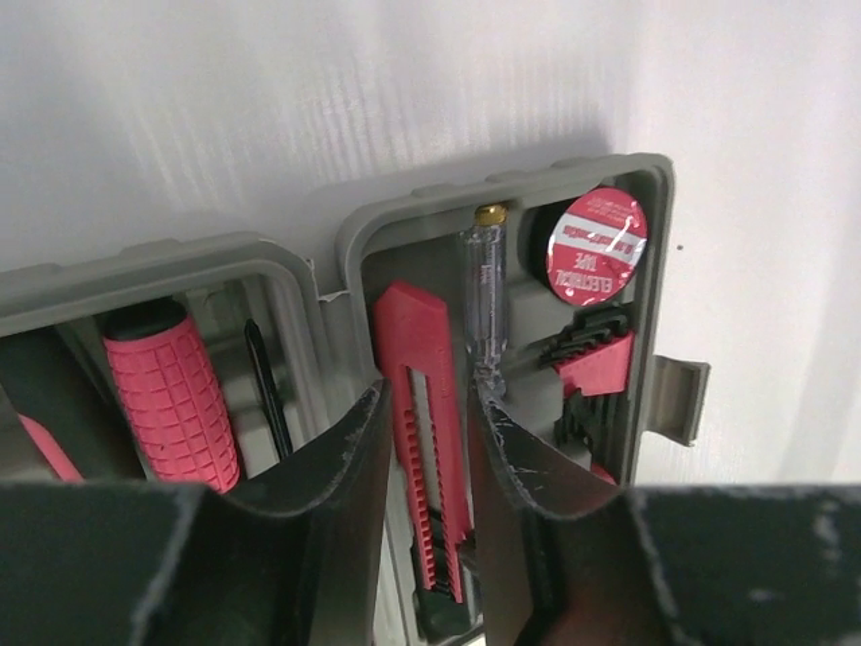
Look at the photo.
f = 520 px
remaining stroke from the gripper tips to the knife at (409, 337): 1.0 centimeters
